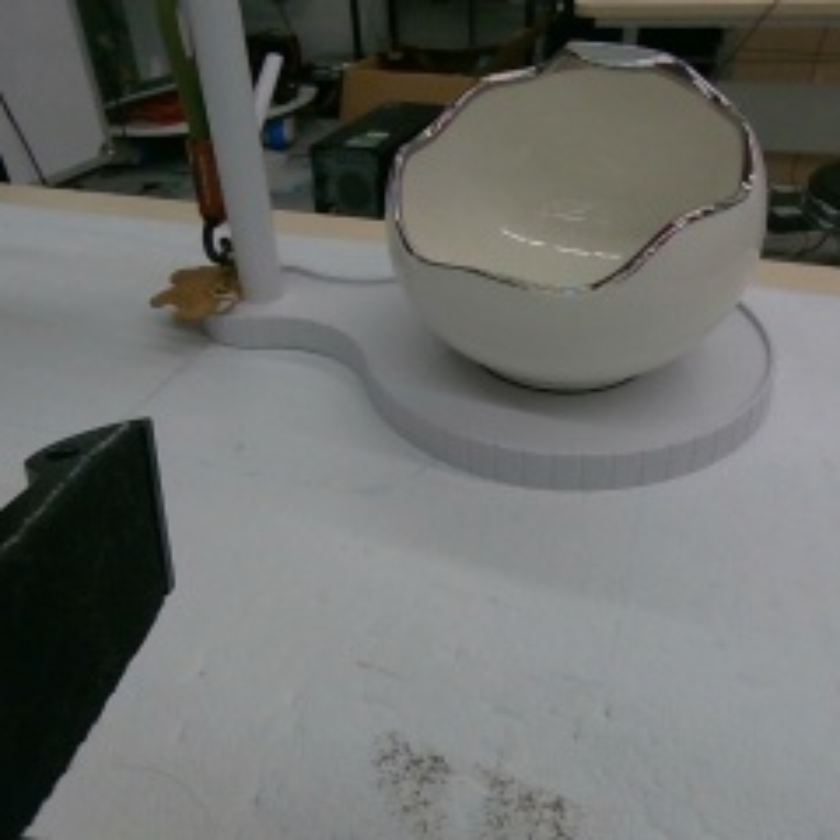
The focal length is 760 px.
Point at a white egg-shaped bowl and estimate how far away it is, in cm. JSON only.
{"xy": [579, 187], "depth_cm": 31.2}
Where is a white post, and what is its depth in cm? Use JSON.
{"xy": [218, 40], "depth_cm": 29.1}
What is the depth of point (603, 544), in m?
0.239
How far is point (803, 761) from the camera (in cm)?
17.9
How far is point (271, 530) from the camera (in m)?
0.250
